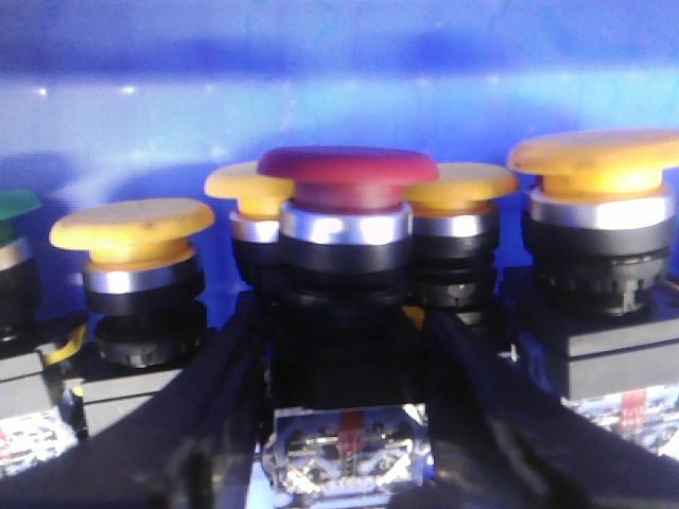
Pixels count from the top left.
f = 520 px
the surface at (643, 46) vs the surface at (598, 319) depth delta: 44 mm
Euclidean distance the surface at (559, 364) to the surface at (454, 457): 42 mm
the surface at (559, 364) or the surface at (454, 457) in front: the surface at (454, 457)
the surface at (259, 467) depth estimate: 115 mm
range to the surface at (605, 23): 159 mm
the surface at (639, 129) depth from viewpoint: 118 mm
